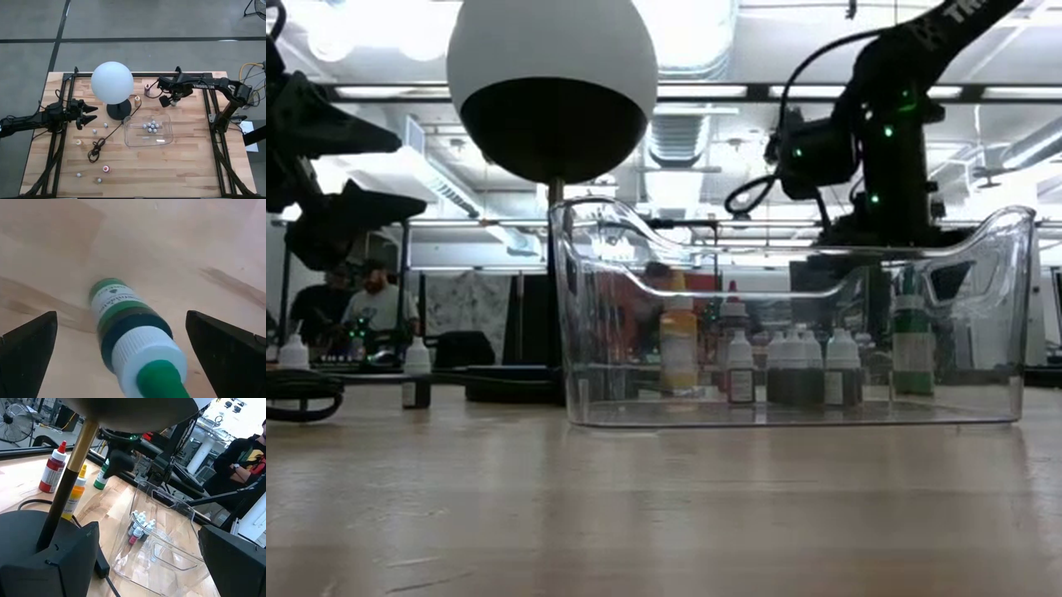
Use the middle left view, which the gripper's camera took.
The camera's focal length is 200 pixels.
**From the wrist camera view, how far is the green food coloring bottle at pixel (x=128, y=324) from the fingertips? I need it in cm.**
1.4 centimeters

